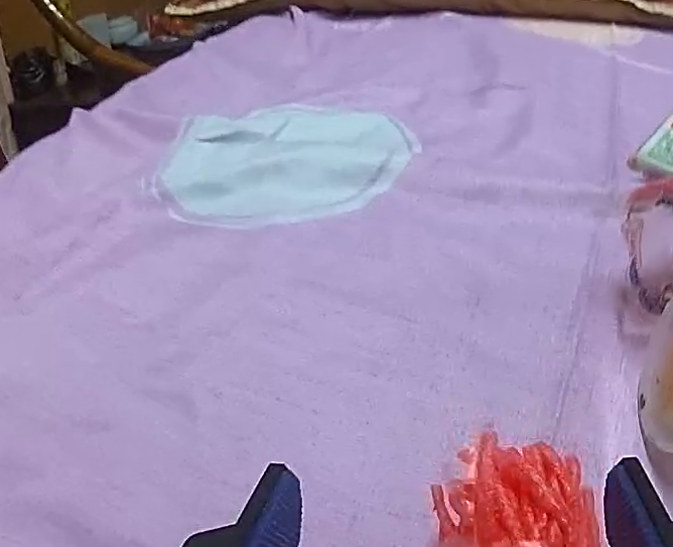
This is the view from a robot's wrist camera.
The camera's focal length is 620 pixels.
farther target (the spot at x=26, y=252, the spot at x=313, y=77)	the spot at x=313, y=77
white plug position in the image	white plug not visible
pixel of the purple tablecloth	x=150, y=327
